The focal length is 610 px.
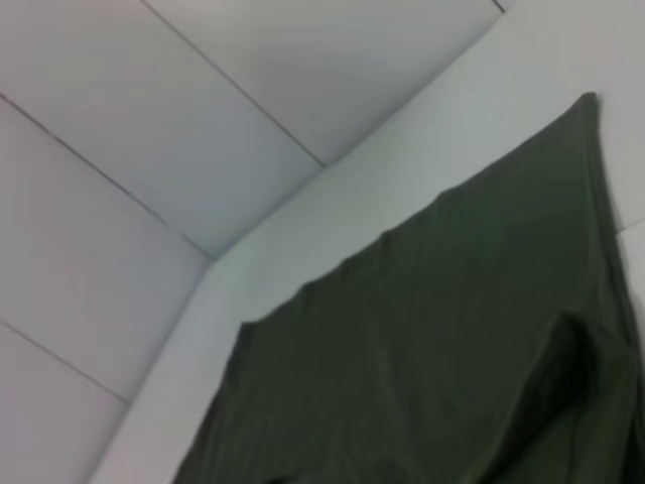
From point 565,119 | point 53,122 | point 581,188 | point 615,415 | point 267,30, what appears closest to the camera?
point 615,415

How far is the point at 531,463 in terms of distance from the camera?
12.86 inches

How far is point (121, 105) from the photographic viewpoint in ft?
3.84

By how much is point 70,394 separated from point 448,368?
2.717 ft

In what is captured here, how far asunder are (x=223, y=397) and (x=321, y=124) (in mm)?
533

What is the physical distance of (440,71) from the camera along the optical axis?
3.168ft

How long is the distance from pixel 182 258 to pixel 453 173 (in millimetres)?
827

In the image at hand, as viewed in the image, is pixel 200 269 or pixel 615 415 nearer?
pixel 615 415

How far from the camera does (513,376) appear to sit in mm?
380

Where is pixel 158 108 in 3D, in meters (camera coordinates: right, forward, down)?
(-0.318, 1.153, -0.253)

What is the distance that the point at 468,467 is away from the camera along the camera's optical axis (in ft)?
1.18

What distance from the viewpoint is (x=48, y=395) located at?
102.7cm

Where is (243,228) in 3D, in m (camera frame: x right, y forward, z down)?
(-0.181, 1.300, -0.032)

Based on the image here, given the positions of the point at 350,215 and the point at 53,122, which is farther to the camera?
the point at 53,122

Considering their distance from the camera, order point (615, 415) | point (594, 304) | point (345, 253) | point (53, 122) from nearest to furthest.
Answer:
point (615, 415) → point (594, 304) → point (345, 253) → point (53, 122)

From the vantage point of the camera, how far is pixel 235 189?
1.24 meters

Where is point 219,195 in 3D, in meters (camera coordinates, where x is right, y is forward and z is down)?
(-0.225, 1.256, -0.099)

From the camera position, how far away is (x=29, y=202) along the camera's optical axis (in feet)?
3.84

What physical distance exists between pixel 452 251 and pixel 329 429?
0.19 m

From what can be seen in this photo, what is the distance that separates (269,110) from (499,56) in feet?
1.45

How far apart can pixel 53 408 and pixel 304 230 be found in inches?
20.19

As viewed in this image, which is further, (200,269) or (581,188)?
(200,269)

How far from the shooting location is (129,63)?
1107 mm
